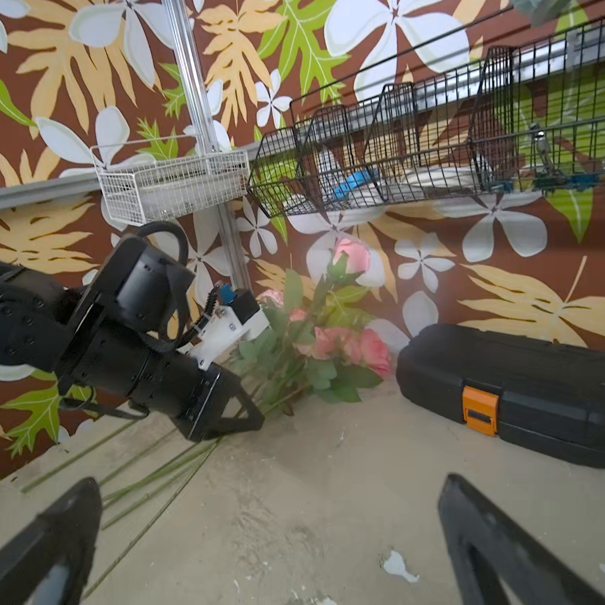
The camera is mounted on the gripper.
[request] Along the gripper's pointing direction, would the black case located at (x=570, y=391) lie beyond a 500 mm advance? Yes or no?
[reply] no
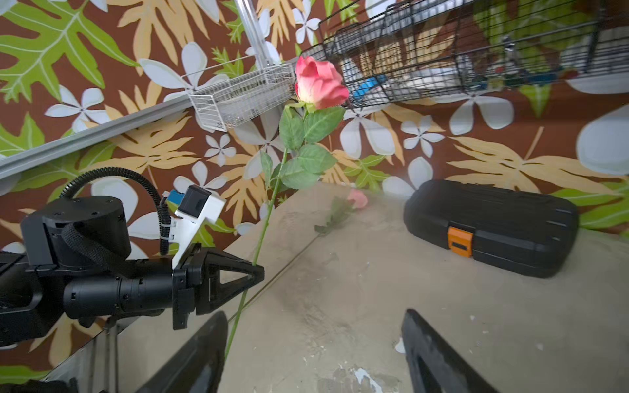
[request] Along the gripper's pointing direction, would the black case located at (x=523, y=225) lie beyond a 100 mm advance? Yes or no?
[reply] yes
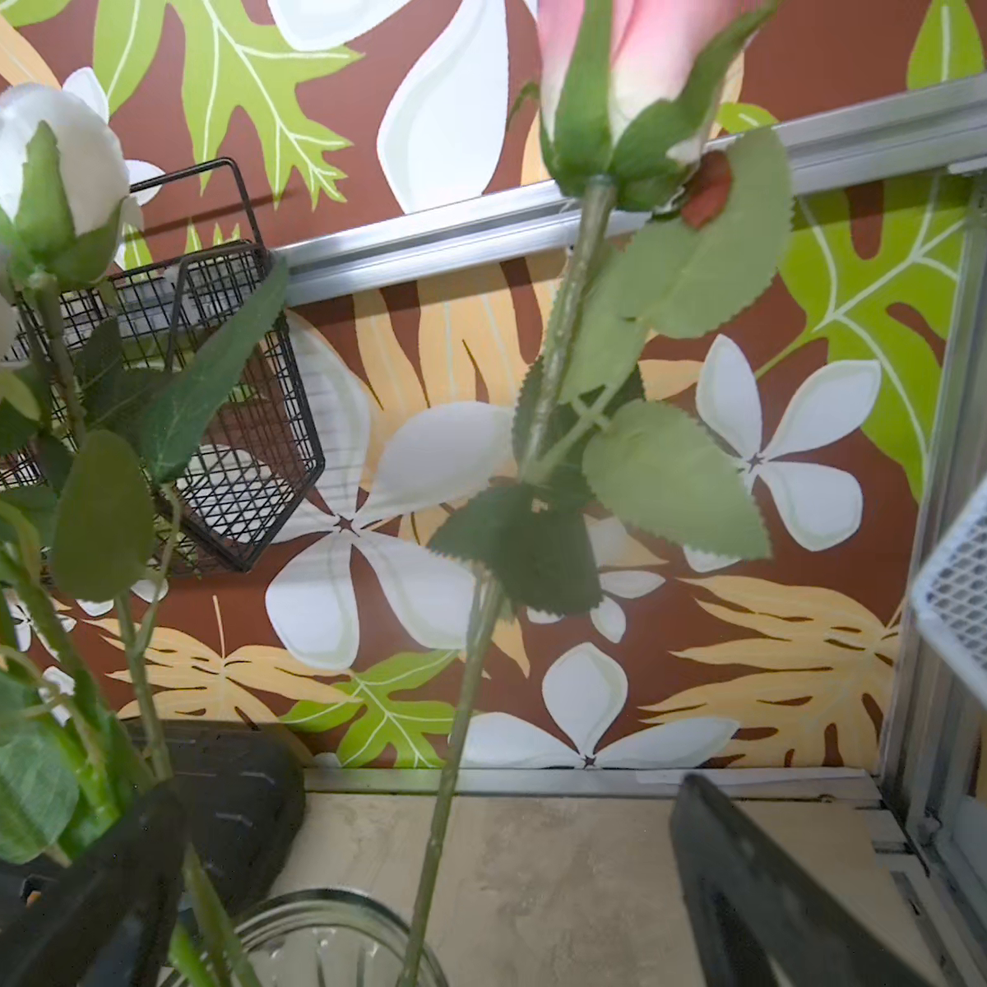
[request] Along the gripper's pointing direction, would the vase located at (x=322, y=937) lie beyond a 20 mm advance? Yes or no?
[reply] yes
